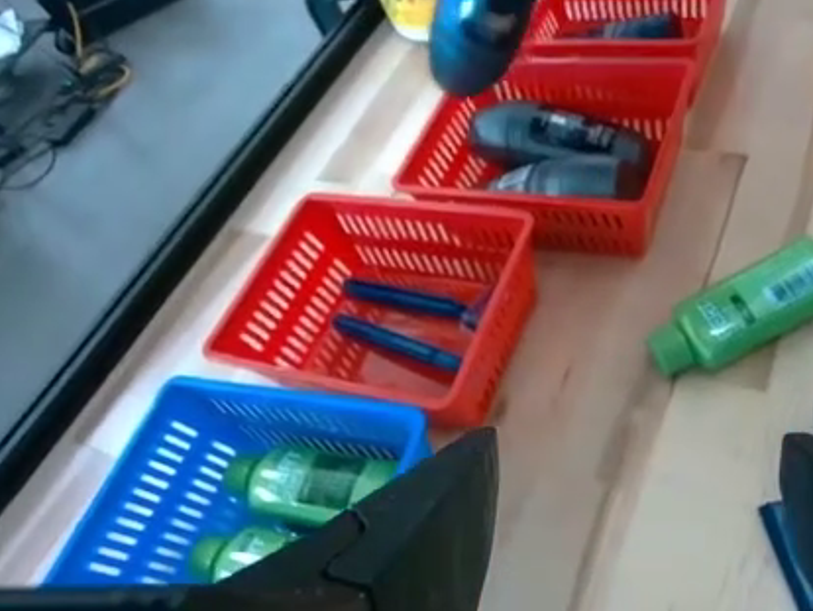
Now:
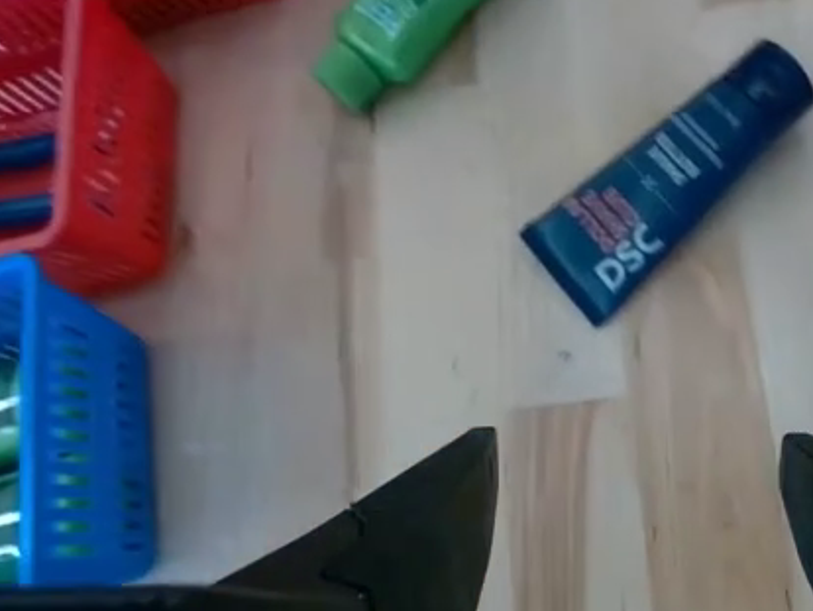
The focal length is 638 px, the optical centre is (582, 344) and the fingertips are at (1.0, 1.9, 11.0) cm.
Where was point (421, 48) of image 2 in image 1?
[733, 351]
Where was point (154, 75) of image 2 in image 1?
[530, 285]
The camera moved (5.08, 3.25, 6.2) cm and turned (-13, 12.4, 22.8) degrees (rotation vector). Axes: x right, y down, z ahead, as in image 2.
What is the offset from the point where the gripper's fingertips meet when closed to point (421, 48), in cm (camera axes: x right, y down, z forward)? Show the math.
In image 1: (733, 351)
Lens distortion: small
Corrected for the turn = (733, 351) rotated by (13, -12.4, -22.8) degrees = (560, 176)
Parallax in x = 560 - 421 = 139 px
Pixels from centre = 560 - 582 = -22 px
Depth = (focal length · move right - pixels from centre · move ahead) / parallax = (638 · 5.08 - (-22) · 6.2) / 139 = (3241.04 - (-136.4)) / 139 = 3377.44 / 139 = 24.3 cm
Right of the camera = (x - centre x) · depth / focal length = (421 - 582) · 24.3 / 638 = -6.1 cm
Down from the camera = (y - centre y) · depth / focal length = (48 - 344) · 24.3 / 638 = -11.3 cm
From the fingertips = (right, down, depth) - fingertips = (-6.1, -11.3, 24.3) - (1.0, 1.9, 11.0) = (-7.1, -13.2, 13.3) cm
Would closing now pinch that exact spot? no
